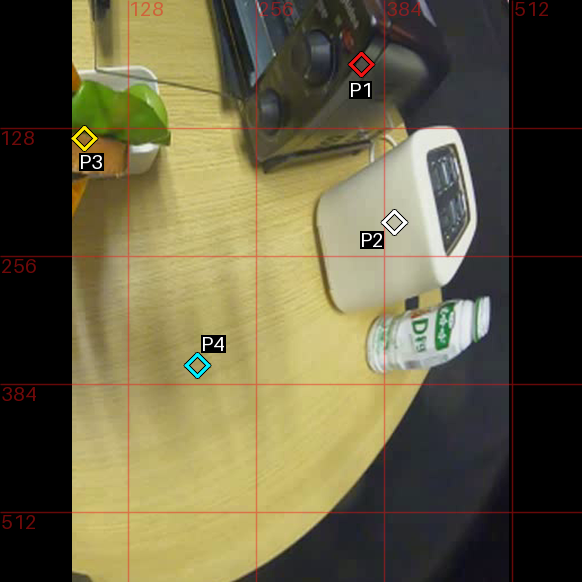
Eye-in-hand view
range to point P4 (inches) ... 12.1
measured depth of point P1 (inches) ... 7.7
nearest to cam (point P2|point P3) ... point P3
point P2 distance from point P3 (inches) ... 10.7
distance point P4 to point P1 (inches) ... 10.6
